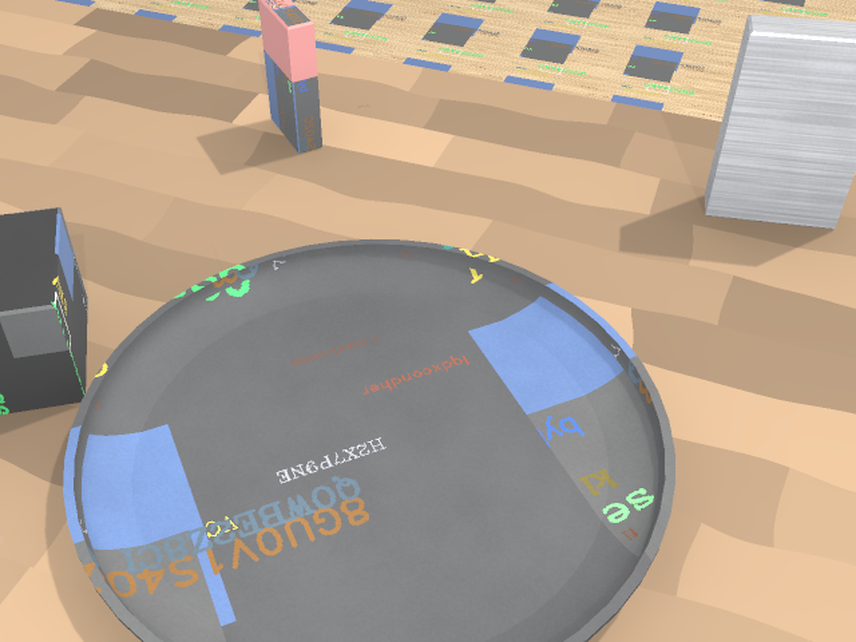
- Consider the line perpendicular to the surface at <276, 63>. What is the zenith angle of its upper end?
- approximately 90°
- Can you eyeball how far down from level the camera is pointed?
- approximately 43°
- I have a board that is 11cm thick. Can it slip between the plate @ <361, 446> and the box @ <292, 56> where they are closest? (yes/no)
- no
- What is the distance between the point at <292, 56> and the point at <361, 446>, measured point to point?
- approximately 15cm
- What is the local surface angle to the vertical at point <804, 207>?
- approximately 0°
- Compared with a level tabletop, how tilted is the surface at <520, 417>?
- approximately 0°
